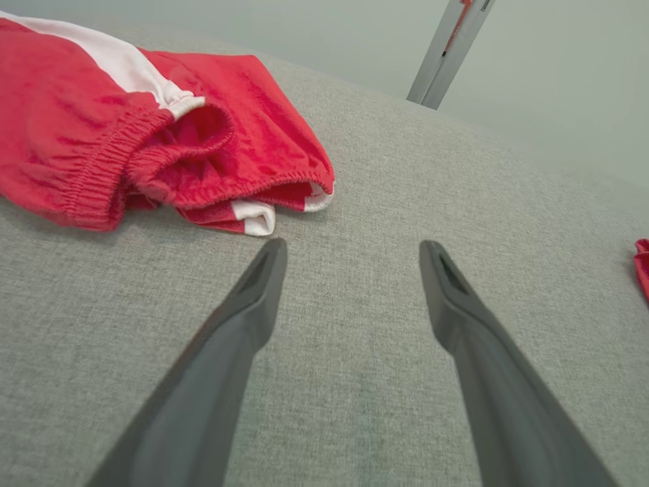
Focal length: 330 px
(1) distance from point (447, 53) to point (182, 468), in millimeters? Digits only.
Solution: 770
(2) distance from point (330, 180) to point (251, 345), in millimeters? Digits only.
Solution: 124
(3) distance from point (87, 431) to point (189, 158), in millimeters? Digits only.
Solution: 121
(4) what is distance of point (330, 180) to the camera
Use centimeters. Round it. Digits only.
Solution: 19
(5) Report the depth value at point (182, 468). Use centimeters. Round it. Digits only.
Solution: 6
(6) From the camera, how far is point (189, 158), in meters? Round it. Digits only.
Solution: 0.17
